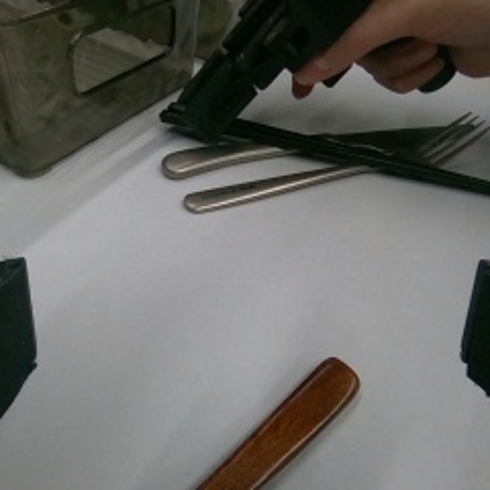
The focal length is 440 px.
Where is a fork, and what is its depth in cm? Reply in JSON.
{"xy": [346, 170], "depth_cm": 25.3}
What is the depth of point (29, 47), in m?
0.185
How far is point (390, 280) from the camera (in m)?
0.204
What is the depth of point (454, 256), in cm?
22.0
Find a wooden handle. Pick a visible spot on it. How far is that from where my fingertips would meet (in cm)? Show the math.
Where the fingertips would meet: at (246, 275), depth ~ 11.4 cm
Wooden handle: at (286, 423), depth ~ 14.7 cm
Forward = object depth - fingertip depth = 14.7 - 11.4 = 3.3 cm
Right of the fingertips ~ 1.6 cm
Down from the fingertips ~ 5.2 cm
Total distance = sqrt(forward**2 + right**2 + down**2) = sqrt(3.3**2 + 1.6**2 + 5.2**2) = 6.4 cm
